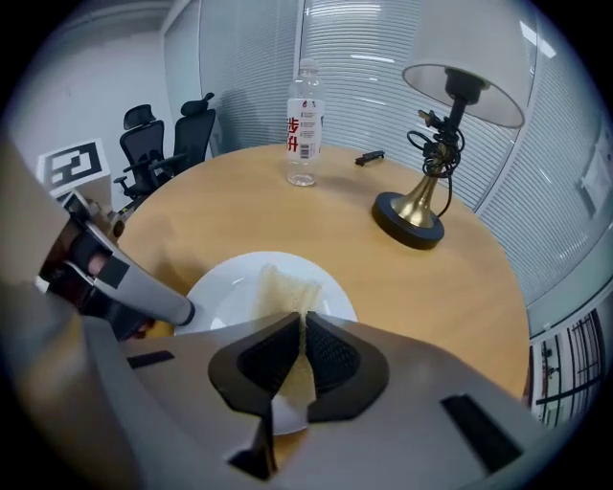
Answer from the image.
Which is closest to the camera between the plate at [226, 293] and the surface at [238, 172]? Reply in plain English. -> It's the plate at [226, 293].
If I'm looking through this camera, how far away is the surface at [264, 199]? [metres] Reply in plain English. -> The depth is 0.248 m.
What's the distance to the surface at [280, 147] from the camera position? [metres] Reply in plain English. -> Close to 0.535 m.
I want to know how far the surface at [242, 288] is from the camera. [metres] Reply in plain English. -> The depth is 0.128 m.
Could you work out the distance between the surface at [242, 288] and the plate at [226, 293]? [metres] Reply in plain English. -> 0.016 m
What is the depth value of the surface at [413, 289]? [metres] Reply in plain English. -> Around 0.143 m.
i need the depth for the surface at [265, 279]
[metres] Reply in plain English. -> The surface at [265, 279] sits about 0.134 m away.
